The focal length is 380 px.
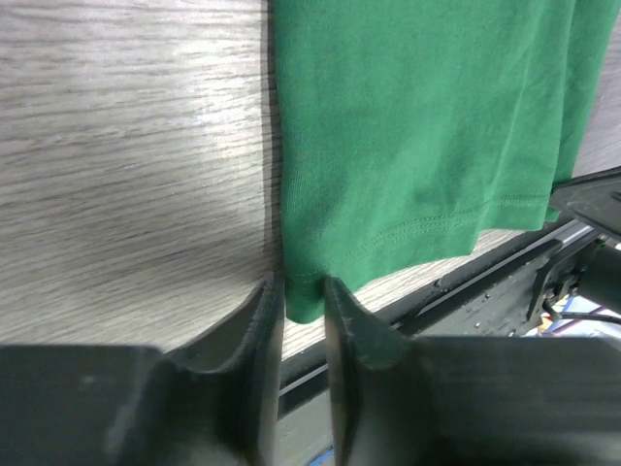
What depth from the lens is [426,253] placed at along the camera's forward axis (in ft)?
0.619

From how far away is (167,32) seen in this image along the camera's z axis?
0.096 metres

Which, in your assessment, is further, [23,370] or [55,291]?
[55,291]

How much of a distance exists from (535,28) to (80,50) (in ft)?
0.609

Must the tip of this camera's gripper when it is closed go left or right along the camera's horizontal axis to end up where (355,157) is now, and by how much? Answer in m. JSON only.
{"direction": "right", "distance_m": 0.019}

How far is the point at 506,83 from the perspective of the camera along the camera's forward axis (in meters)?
0.174

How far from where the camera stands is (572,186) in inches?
9.85

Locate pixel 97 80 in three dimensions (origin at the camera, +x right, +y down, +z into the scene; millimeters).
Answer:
(-52, -37, 91)

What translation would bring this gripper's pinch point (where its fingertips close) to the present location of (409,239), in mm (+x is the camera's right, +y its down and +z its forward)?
(49, -16, 29)

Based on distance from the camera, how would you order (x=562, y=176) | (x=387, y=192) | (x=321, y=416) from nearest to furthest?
(x=387, y=192), (x=321, y=416), (x=562, y=176)

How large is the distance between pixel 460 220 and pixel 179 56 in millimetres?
145

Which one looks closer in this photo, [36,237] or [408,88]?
[36,237]

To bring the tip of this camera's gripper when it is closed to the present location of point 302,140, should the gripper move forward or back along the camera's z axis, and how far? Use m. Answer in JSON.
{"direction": "back", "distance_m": 0.022}

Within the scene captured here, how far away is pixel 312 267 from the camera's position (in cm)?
14.7

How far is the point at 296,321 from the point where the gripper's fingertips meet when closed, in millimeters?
20

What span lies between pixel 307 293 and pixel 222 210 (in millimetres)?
48

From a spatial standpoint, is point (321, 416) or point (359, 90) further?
point (321, 416)

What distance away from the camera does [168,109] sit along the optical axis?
104 mm

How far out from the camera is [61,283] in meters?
0.106

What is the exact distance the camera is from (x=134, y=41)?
0.092 meters

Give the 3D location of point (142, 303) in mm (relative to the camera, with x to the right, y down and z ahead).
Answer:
(-55, 22, 124)

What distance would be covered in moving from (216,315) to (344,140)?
0.264 feet

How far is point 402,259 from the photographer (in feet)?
0.597

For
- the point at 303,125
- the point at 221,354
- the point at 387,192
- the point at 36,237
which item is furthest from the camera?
the point at 387,192

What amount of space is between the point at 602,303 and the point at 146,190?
453 millimetres

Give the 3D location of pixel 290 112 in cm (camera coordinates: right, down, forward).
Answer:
(-0.7, -3.9, 12.2)

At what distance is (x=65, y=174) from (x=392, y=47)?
109 mm
